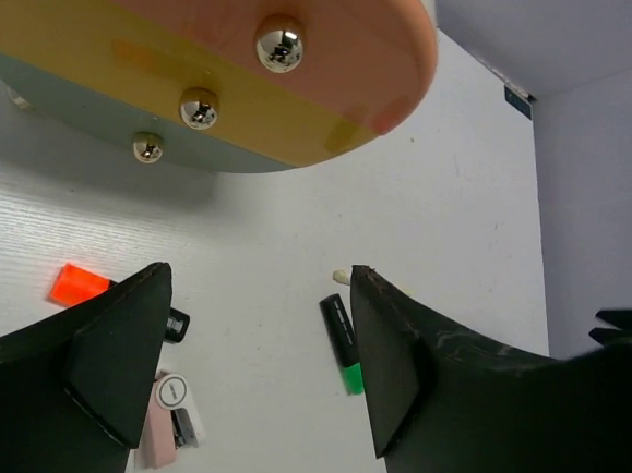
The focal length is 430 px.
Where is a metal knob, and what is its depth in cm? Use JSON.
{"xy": [278, 36], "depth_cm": 17.0}
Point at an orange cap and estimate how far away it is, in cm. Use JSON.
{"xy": [78, 286], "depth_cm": 29.9}
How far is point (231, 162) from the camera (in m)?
0.323
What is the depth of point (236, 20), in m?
0.175
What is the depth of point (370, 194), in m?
0.519
